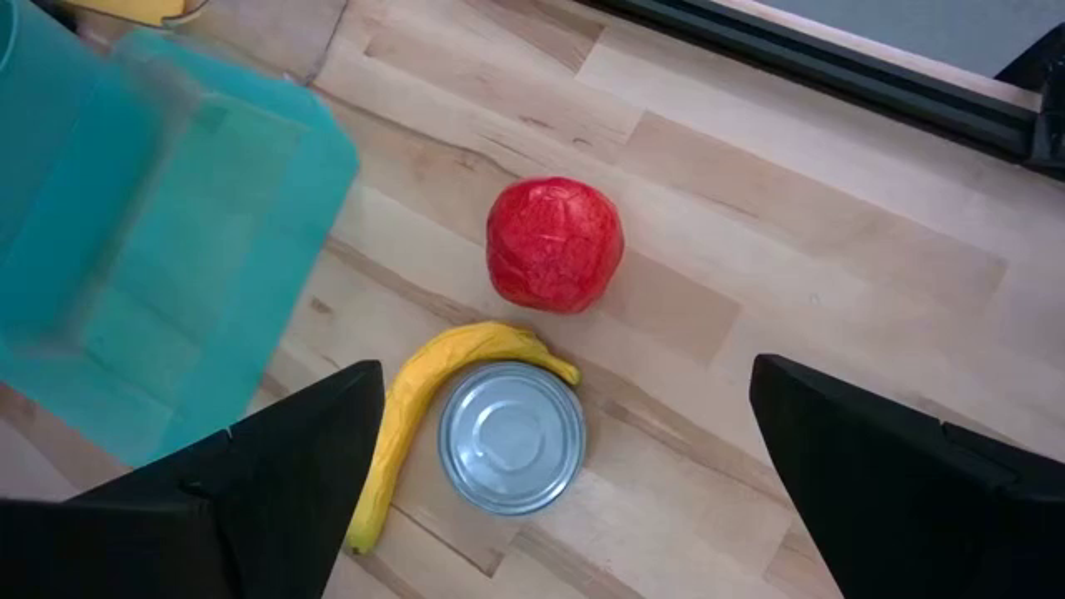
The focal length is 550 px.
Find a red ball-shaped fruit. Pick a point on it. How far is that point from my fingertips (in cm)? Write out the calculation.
Where the fingertips would meet: at (580, 392), depth: about 10.9 cm
Red ball-shaped fruit: at (553, 243), depth: about 27.6 cm
Ahead = object depth - fingertip depth = 27.6 - 10.9 = 16.7 cm
Right of the fingertips: about 0.2 cm
Down from the fingertips: about -4.7 cm
Straight-line distance = sqrt(ahead^2 + right^2 + down^2) = sqrt(16.7^2 + 0.2^2 + (-4.7)^2) = 17.3 cm
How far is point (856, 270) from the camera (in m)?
0.310
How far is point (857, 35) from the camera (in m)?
0.333
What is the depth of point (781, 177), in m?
0.328
